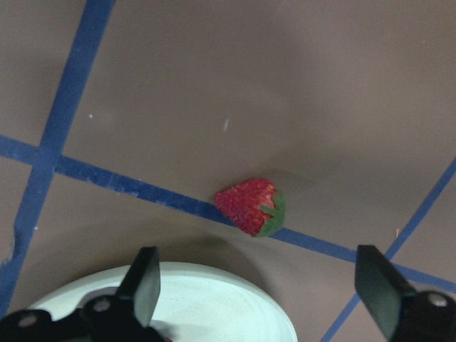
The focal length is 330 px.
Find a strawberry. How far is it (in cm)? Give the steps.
Location: (251, 206)
Edge pixels: (234, 185), (278, 229)
Size in the image = sqrt((278 - 234)^2 + (229 - 185)^2) = 62 px
True size: about 3.3 cm
Depth = focal length * true size / size in the image = 330 * 3.3 / 62 = 17.6 cm
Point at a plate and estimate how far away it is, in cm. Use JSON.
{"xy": [206, 303], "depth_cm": 20.9}
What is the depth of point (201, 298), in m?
0.206
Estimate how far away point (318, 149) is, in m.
0.193
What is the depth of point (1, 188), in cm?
15.6
